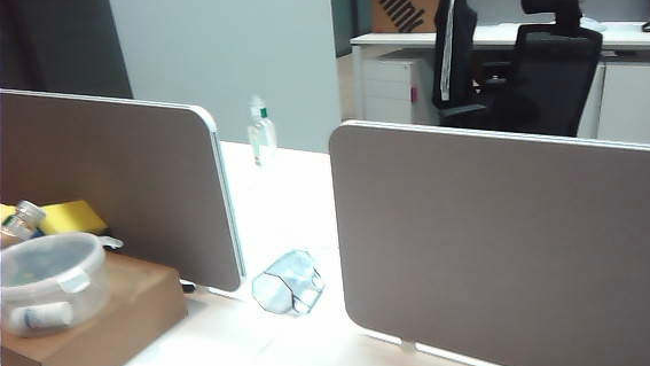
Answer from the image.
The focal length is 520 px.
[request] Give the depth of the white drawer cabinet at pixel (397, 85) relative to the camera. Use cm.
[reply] 336.2 cm
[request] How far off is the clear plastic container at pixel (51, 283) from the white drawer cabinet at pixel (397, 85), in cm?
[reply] 289.9 cm
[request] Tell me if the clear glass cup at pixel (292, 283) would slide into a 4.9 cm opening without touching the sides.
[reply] no
